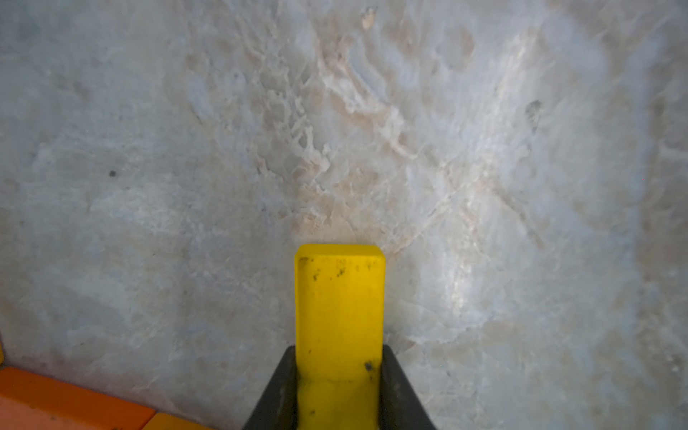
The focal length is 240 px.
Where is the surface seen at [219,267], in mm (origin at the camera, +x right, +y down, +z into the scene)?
(-51, 19, 101)

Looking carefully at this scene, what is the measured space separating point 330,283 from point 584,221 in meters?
0.09

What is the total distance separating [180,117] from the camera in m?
0.09

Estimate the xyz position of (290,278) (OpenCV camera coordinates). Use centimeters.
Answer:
(-2.0, 2.3, 9.8)

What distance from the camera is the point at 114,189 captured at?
0.10 metres

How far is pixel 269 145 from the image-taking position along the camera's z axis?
0.292 ft

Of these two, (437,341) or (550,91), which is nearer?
(550,91)

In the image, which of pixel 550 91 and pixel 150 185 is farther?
pixel 150 185

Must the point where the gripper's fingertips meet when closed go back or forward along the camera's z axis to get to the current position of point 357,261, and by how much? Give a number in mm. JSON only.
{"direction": "back", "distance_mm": 20}

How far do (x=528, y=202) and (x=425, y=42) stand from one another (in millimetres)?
60

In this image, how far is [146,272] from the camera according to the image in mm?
107

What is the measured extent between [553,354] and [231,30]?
0.16 meters

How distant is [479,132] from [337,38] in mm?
55

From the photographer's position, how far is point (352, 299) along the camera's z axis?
0.08m

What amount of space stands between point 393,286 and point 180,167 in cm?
9.4

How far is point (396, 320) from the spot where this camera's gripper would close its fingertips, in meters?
0.03

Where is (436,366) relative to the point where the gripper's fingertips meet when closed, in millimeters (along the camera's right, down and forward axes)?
(39, 5, 2)

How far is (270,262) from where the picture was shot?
9.8 centimetres

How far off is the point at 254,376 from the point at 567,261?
0.13m

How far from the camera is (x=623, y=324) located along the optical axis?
0.278 ft

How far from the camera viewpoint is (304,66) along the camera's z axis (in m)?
0.08

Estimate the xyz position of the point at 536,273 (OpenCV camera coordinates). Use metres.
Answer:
(0.070, 0.018, 0.085)

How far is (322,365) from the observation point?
8.1 centimetres

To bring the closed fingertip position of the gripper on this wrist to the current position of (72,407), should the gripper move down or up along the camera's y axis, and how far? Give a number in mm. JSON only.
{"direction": "down", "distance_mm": 34}
